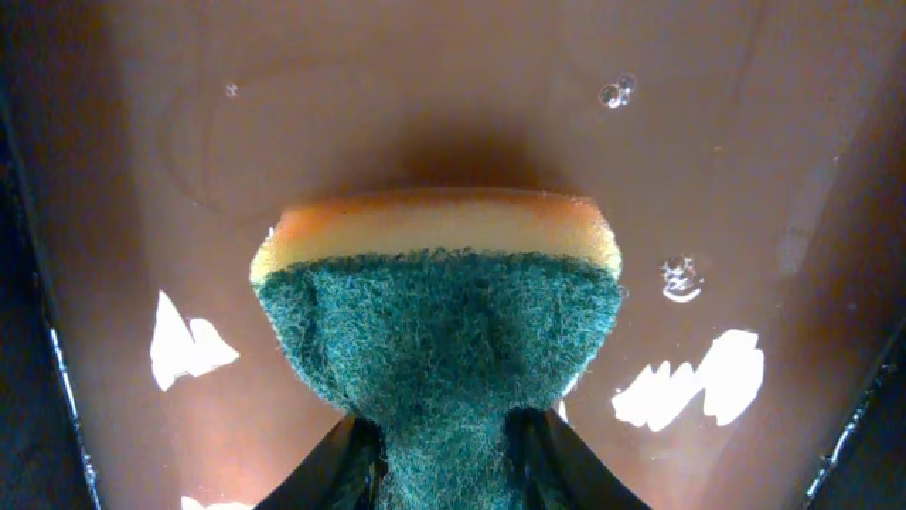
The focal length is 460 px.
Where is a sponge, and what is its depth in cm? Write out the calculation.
Location: (440, 306)
Edge pixels: (282, 349), (600, 349)
Size in the image = 600 − 282 = 318 px
True size ≈ 5.2 cm
Distance from the camera = focal length × true size ÷ size in the image = 460 × 5.2 ÷ 318 = 7.5 cm
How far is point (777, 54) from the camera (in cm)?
7.4
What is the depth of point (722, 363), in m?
0.097
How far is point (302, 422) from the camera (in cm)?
10.6
